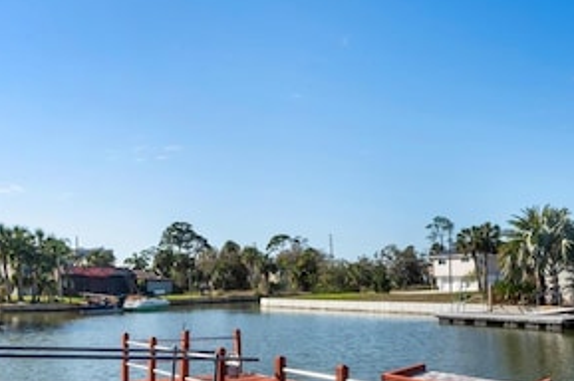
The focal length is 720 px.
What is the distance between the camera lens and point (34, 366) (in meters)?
24.5

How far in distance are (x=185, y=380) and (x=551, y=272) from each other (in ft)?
140

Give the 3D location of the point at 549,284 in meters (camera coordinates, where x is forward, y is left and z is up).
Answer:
(50.42, -18.15, -6.65)

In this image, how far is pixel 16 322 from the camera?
51.4 m

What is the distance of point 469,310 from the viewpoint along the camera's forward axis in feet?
155

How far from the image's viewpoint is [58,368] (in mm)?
23964

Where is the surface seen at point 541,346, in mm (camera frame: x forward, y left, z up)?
(31998, -11303, -6989)

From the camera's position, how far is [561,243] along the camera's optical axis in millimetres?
49140

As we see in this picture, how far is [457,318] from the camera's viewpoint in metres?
45.4

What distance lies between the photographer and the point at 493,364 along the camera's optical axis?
2598 cm

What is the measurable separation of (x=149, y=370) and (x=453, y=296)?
56226mm

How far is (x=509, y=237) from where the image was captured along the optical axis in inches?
2075

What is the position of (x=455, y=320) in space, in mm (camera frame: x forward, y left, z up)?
(45707, -10705, -8337)

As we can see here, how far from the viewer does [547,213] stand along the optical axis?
51048 mm
